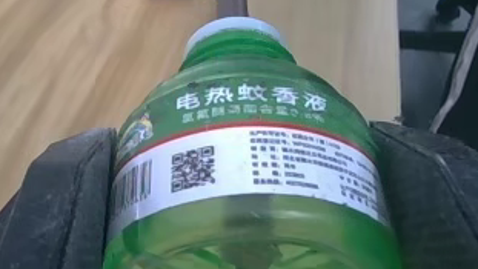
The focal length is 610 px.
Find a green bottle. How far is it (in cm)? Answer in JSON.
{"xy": [246, 195], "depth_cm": 7.0}
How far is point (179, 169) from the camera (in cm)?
7.5
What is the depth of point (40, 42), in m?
0.305
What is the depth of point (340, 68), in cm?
33.6
